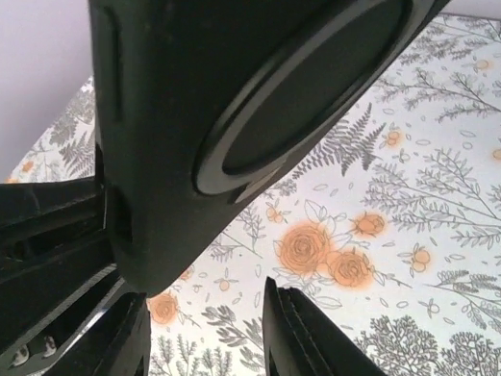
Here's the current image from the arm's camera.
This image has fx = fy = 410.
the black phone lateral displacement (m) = right: 0.004
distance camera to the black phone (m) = 0.046
